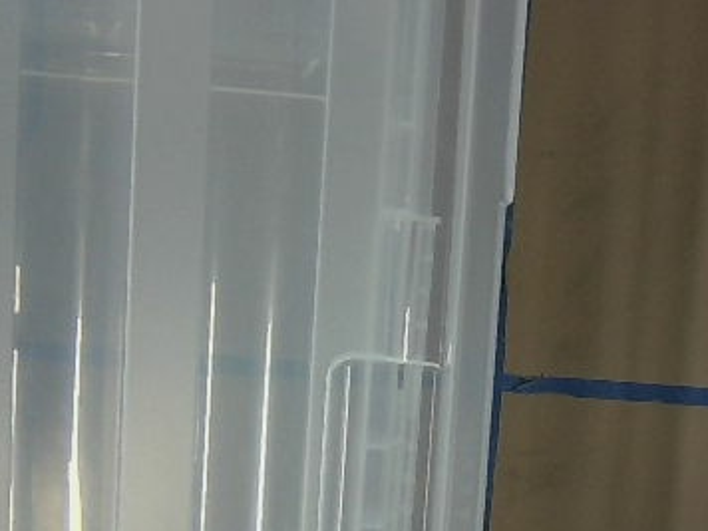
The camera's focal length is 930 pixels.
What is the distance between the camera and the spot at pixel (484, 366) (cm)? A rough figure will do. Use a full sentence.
The spot at pixel (484, 366) appears at a camera distance of 29 cm.
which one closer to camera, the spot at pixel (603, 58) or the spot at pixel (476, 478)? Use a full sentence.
Of the spot at pixel (476, 478) and the spot at pixel (603, 58), the one nearer the lens is the spot at pixel (476, 478).
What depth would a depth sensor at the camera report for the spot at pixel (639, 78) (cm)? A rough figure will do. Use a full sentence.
Measured from the camera, the spot at pixel (639, 78) is 47 cm away.
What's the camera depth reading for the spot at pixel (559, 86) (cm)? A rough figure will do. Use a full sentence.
The photo places the spot at pixel (559, 86) at a depth of 47 cm.
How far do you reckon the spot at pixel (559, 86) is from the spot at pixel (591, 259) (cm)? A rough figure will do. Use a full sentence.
Between the spot at pixel (559, 86) and the spot at pixel (591, 259), the distance is 9 cm.
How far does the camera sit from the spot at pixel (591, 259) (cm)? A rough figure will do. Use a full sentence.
Judging by eye, the spot at pixel (591, 259) is 47 cm from the camera.
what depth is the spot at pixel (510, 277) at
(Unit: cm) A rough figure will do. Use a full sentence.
The camera is separated from the spot at pixel (510, 277) by 47 cm.
